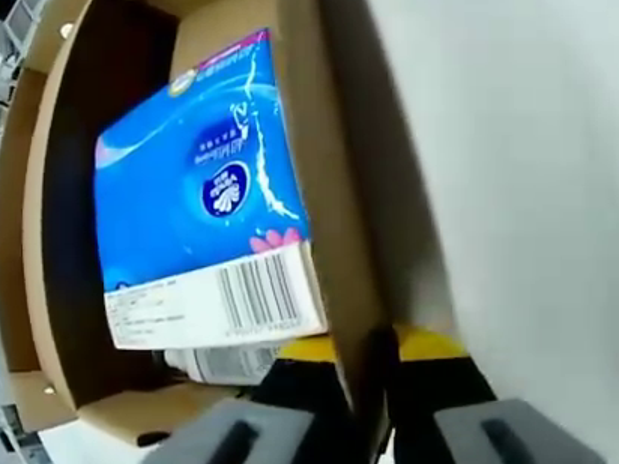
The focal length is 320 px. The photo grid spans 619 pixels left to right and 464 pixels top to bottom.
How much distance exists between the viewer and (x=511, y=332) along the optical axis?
0.130 m

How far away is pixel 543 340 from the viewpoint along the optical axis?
0.403 feet

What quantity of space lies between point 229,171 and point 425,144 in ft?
0.319

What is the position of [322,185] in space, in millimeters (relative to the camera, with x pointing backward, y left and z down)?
(-102, -4, -15)

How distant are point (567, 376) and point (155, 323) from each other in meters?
0.202

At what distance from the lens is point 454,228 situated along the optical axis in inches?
5.60

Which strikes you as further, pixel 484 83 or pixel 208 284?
pixel 484 83

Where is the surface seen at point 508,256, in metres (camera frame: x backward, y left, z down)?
(-0.132, -0.095, 0.014)

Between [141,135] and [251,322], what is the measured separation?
0.106 meters

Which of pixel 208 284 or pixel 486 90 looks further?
pixel 486 90

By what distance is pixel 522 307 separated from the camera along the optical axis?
0.128 meters

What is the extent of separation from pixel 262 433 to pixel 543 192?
0.510 ft

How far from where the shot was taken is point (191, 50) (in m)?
0.212

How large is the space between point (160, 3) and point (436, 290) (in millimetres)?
300

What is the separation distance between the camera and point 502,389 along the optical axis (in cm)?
12.9

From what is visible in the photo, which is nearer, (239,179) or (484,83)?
(239,179)

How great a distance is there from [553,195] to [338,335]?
127mm

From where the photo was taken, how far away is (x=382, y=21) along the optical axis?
0.520 feet

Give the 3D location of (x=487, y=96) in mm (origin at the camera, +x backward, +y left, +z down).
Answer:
(-137, -92, -70)

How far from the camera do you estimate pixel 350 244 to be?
12.0 centimetres

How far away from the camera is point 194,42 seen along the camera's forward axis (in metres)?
0.212
